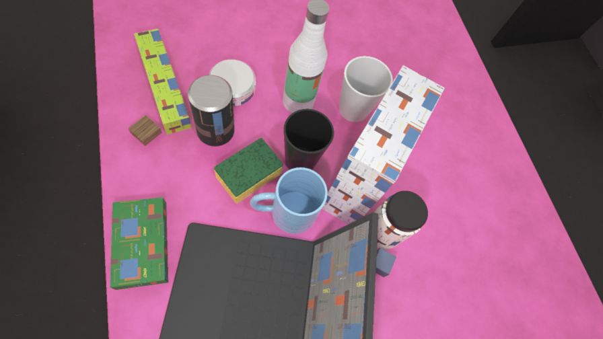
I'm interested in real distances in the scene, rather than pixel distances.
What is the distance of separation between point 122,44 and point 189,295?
0.491 m

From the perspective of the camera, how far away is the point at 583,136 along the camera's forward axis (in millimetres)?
1857

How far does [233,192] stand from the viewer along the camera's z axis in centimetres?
61.8

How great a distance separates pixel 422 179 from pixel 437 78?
23.7cm

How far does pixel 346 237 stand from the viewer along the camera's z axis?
1.703ft

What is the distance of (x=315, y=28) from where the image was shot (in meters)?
0.555

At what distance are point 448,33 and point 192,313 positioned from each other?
76.4cm

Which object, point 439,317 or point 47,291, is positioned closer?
point 439,317

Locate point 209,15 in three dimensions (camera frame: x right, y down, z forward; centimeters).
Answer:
(-18.8, -31.6, 80.5)

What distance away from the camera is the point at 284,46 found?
797mm

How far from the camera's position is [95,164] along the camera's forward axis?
1502 mm

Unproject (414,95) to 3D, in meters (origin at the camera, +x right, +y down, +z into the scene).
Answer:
(0.151, -0.099, 0.526)

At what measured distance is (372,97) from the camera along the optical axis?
650 mm

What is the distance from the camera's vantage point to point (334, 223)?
0.660 meters

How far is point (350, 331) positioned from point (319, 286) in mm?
120

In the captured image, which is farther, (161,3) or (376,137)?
(161,3)

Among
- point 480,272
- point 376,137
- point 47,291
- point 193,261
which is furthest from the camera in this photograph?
point 47,291

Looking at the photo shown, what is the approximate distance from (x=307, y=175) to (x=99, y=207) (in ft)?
3.719

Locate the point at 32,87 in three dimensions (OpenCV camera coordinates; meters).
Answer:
(-1.091, -0.332, 1.597)

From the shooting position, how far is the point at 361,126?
0.744m

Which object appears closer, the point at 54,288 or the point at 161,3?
the point at 161,3

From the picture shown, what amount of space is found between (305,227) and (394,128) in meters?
0.218

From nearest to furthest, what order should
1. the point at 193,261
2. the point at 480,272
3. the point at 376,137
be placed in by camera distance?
the point at 376,137, the point at 193,261, the point at 480,272
